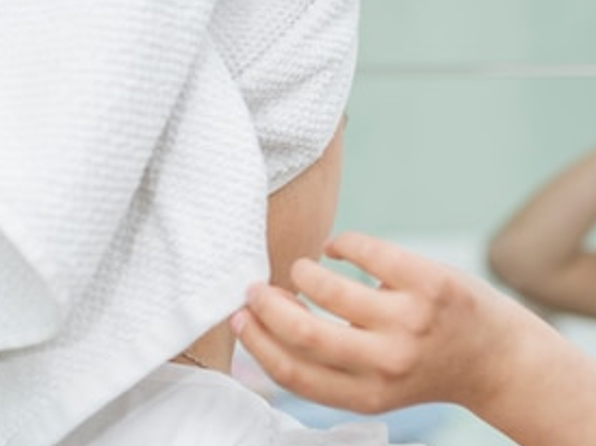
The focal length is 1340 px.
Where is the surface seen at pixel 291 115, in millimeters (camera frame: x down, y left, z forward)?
(-55, 3, 689)

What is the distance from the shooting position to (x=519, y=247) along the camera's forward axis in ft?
4.44

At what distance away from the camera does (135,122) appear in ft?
1.92

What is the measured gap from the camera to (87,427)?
26.9 inches

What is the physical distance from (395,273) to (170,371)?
0.16 m

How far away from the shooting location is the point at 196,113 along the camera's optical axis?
62 cm

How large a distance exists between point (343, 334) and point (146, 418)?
15 cm

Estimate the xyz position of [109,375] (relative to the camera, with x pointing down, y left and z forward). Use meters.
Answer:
(0.07, 0.09, 0.62)

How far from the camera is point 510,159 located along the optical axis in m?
1.36

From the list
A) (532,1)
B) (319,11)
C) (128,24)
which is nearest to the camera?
(128,24)

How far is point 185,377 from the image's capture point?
70 centimetres

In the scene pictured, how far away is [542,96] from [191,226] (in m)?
0.79

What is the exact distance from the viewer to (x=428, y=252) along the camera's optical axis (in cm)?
143

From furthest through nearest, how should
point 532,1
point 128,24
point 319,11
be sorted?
1. point 532,1
2. point 319,11
3. point 128,24

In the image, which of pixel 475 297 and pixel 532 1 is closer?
pixel 475 297

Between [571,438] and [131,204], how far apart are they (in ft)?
0.80

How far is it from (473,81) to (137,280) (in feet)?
2.68

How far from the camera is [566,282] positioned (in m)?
1.31

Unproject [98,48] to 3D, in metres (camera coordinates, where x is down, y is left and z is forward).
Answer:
(-0.08, 0.09, 0.58)

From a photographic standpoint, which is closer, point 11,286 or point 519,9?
point 11,286

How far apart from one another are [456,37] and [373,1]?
0.34 ft

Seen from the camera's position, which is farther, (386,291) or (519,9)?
(519,9)

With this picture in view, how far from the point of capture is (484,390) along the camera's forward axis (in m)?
0.65
